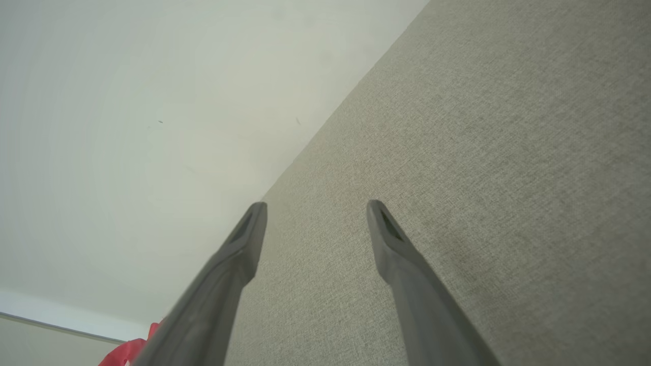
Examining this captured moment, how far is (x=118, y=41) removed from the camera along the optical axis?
48.1cm

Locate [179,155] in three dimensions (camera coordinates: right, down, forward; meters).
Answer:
(-0.383, -0.121, 0.636)

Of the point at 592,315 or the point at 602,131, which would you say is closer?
the point at 592,315

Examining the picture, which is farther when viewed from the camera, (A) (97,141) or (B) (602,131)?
(A) (97,141)

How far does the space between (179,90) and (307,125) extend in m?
0.297

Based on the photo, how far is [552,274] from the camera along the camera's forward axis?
113mm

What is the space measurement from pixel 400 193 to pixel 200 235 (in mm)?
762

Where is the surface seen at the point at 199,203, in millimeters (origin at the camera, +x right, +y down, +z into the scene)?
(-375, 3, 722)

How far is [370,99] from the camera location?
0.328m

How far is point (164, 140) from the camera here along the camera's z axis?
2.001 feet

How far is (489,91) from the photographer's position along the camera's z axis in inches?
7.04

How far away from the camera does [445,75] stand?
0.737 feet

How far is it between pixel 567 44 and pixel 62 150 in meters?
0.935

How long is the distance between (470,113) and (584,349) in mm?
154

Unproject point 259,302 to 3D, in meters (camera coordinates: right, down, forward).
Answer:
(-0.081, 0.119, 0.292)

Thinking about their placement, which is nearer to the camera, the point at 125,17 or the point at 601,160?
the point at 601,160

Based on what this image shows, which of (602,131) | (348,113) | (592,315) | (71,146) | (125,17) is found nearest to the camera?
(592,315)

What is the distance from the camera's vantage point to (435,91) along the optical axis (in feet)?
0.739

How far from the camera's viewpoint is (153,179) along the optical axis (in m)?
0.668

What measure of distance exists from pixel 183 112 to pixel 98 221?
0.474 m

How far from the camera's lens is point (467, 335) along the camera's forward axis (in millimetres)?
56

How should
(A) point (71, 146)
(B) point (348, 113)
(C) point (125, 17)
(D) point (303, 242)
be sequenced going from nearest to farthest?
(D) point (303, 242)
(B) point (348, 113)
(C) point (125, 17)
(A) point (71, 146)

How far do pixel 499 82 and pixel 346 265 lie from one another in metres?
0.180
